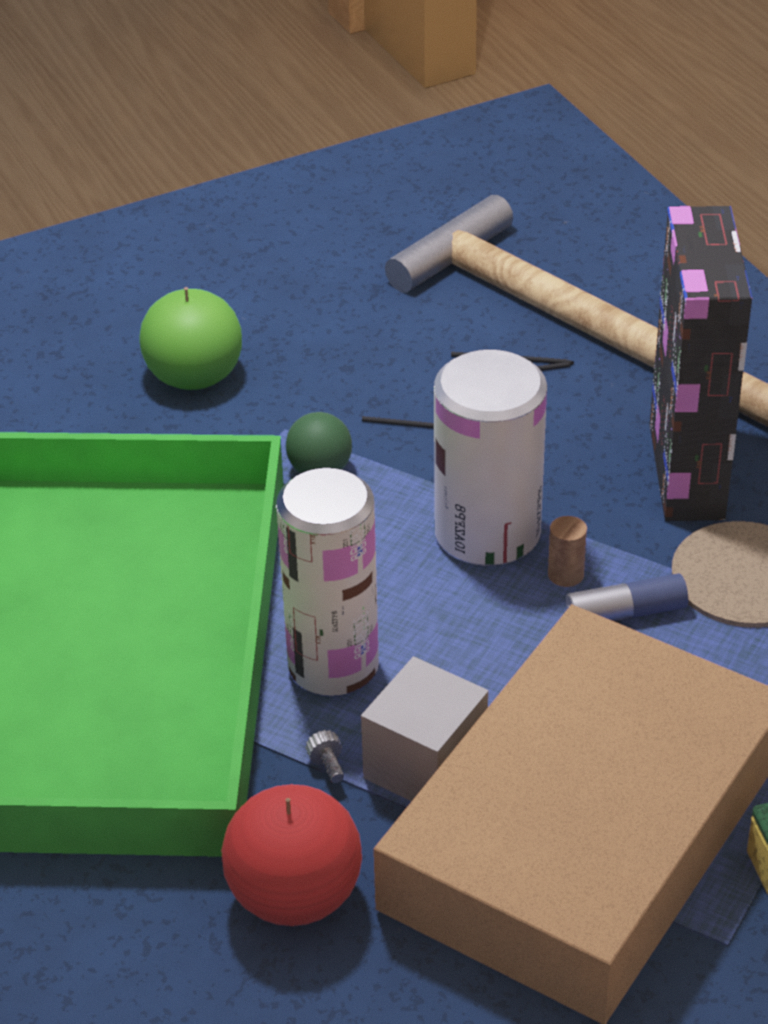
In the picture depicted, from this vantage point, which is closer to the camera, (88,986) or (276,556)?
(88,986)

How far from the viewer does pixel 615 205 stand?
1.585 meters

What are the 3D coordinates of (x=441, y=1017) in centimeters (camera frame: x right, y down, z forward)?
(2.9, 25.2, 104.8)

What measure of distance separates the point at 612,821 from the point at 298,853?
16.1cm

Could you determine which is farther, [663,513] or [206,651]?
[663,513]

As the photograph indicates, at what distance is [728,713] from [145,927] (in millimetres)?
329

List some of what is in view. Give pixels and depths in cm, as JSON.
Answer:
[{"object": "box", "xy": [699, 361], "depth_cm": 123.5}, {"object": "can", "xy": [329, 581], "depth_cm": 114.5}]

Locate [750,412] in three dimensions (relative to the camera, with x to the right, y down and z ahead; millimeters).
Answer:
(240, -65, 1380)

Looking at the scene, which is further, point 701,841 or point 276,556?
point 276,556

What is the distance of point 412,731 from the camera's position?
3.678 ft

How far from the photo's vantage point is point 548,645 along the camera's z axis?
1.167 meters

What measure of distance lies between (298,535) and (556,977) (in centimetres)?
26.9

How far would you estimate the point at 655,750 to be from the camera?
1108 millimetres

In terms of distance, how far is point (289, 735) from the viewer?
118.9 centimetres

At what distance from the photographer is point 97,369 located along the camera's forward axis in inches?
56.94

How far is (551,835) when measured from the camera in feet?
3.499

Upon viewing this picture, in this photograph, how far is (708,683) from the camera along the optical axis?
1143 mm

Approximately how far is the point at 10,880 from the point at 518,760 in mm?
277
